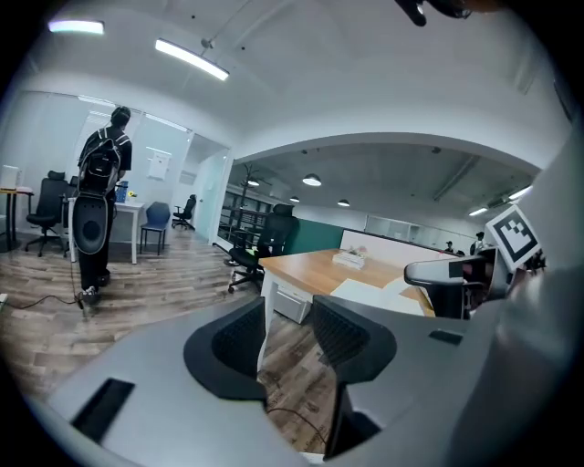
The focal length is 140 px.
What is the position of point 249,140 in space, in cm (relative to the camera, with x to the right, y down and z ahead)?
(-88.8, -194.5, 261.4)

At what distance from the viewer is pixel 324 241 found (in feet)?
4.831

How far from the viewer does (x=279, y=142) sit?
81.23 inches

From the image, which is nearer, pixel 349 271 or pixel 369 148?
pixel 349 271

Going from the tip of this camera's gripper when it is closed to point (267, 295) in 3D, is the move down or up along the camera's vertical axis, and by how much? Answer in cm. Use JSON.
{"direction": "down", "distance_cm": 22.5}

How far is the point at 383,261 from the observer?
107.6 cm

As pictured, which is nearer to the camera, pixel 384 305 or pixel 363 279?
pixel 384 305

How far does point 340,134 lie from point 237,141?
92.41 inches

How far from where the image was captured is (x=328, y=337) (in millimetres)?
73

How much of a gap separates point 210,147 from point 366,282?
3585 millimetres

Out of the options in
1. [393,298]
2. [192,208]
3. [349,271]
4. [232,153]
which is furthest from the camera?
[192,208]

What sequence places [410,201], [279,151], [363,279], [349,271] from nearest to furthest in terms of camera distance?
[363,279] < [349,271] < [279,151] < [410,201]

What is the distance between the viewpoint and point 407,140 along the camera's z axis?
112.3cm

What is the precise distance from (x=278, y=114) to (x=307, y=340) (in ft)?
11.040

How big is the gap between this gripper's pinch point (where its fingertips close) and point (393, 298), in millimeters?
467

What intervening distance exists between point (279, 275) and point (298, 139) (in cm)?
204.3

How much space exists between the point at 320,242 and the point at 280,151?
1722 mm

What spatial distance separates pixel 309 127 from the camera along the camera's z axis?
5.749 ft

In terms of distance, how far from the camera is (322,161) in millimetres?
4130

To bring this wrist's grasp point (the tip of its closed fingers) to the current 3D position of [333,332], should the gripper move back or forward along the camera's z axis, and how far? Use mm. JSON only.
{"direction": "back", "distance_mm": 40}

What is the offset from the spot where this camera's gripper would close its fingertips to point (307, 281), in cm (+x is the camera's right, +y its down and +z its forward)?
(4.9, 11.8, 32.9)

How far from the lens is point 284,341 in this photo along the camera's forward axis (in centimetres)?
90.3

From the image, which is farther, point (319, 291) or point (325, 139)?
point (325, 139)

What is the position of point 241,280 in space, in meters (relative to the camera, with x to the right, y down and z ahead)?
(-0.585, 0.604, 1.533)

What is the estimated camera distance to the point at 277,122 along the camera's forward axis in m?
2.167

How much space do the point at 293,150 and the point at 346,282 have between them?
2.191 metres

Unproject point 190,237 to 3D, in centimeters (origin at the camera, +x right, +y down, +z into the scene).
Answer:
(-250.6, 19.7, 300.4)
